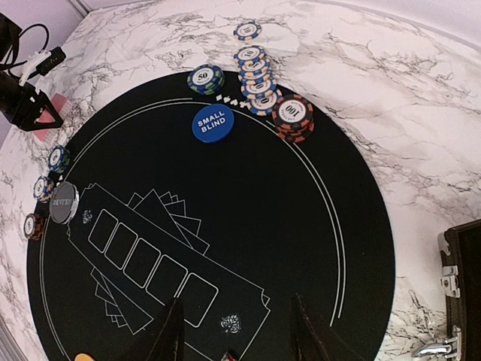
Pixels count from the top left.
**Question:** the depth at the blue disc at column 213, row 123? No need to be exact.
**Answer:** Depth: 278 mm.

**Question:** The blue disc at column 213, row 123: how wide? No need to be exact.
**Answer:** Around 48 mm, I'd say.

